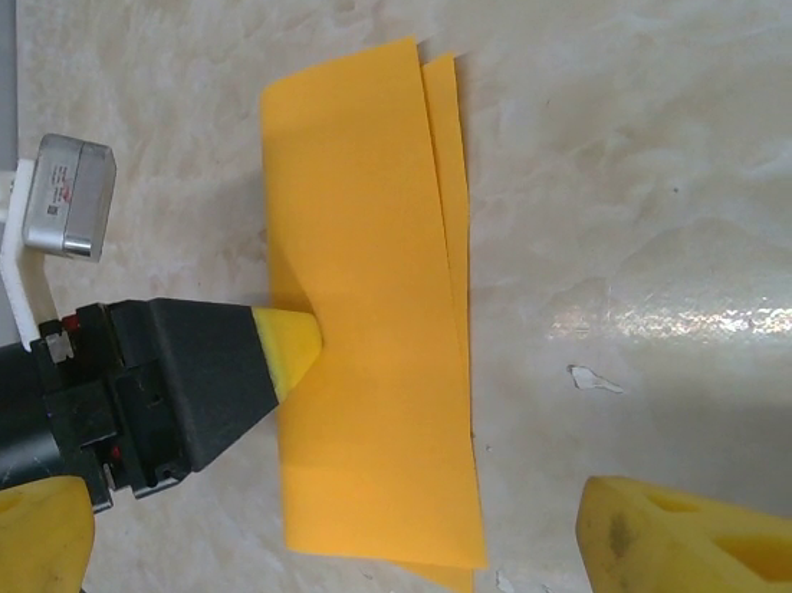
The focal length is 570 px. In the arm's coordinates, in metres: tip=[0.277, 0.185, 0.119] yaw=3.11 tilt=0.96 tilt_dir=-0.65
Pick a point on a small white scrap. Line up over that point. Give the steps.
Small white scrap: at (582, 375)
Where the gripper would land: (615, 420)
Error right in the image ≈ -0.009 m
Error up in the image ≈ 0.012 m
Image right, in the arm's axes = (cos(yaw), sin(yaw)) = (cos(3.11), sin(3.11)) = (-1.000, 0.032)
Image up, in the arm's axes = (-sin(yaw), cos(yaw)) = (-0.032, -1.000)
Move = error right × image right + error up × image up = -0.009 × (-1.000, 0.032) + 0.012 × (-0.032, -1.000) = (0.009, -0.012) m
Target = tip + move = (0.277, 0.185) + (0.009, -0.012) = (0.286, 0.173) m
Length of the move = √(0.009² + (-0.012)²) = 0.015 m
Lined up before moving (within 0.02 m)? 0.015 < 0.02, so yes
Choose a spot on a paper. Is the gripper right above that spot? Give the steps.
Paper: at (365, 249)
Where the gripper would land: (615, 420)
Error right in the image ≈ -0.092 m
Error up in the image ≈ 0.057 m
Image right, in the arm's axes = (cos(yaw), sin(yaw)) = (cos(3.11), sin(3.11)) = (-1.000, 0.032)
Image up, in the arm's axes = (-sin(yaw), cos(yaw)) = (-0.032, -1.000)
Move = error right × image right + error up × image up = -0.092 × (-1.000, 0.032) + 0.057 × (-0.032, -1.000) = (0.090, -0.060) m
Target = tip + move = (0.277, 0.185) + (0.090, -0.060) = (0.367, 0.125) m
Length of the move = √(0.090² + (-0.060)²) = 0.108 m
Lined up (within 0.02 m)? 0.108 ≥ 0.02, so no
